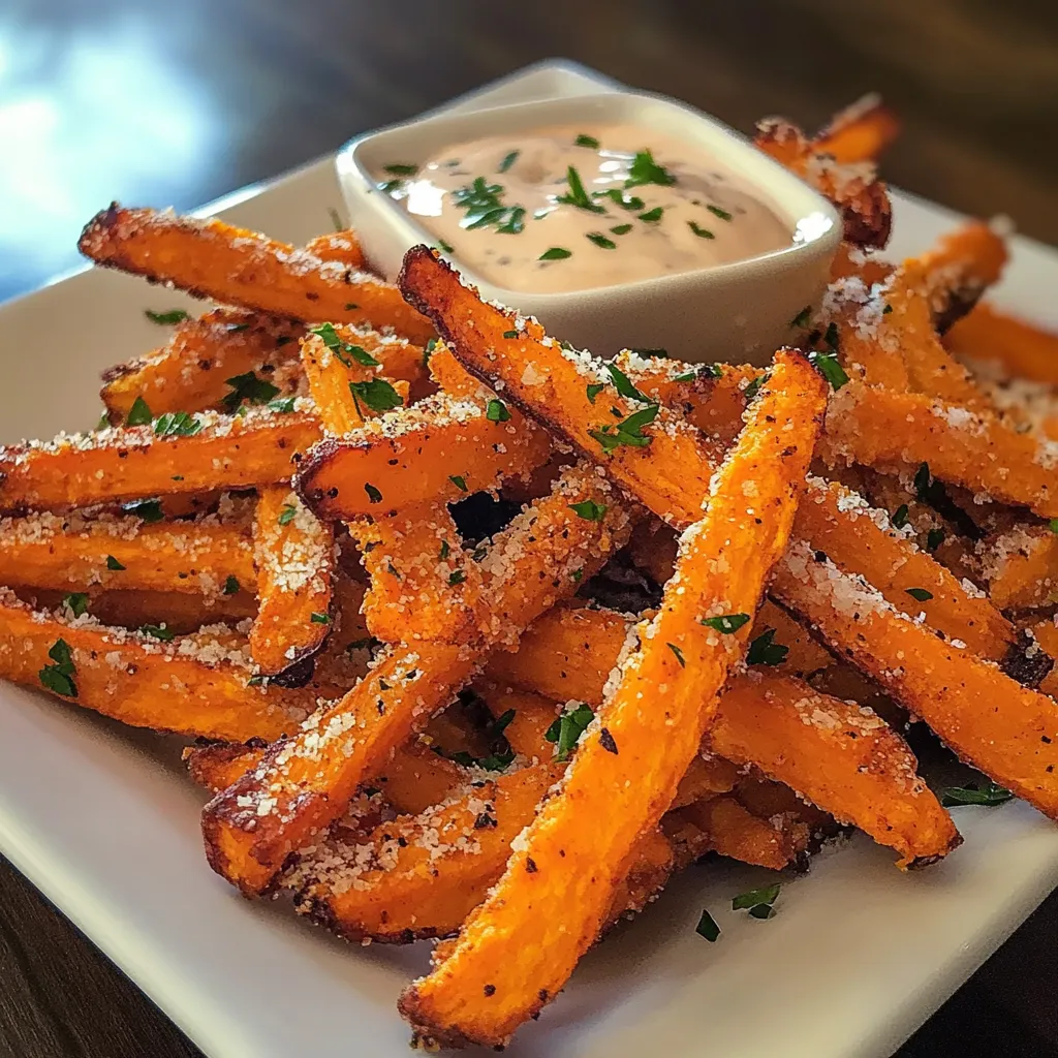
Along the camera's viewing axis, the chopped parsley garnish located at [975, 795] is 25.5 cm out.
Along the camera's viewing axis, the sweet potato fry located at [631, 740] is 21.9 cm out.
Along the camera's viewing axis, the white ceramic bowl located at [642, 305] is 28.3 cm out.
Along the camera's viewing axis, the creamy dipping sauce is 29.8 cm out.
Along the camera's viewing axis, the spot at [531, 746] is 24.9 cm out.
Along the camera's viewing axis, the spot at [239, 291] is 27.9 cm out.
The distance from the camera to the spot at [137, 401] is 28.0 cm.
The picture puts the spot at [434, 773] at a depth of 24.7 cm.
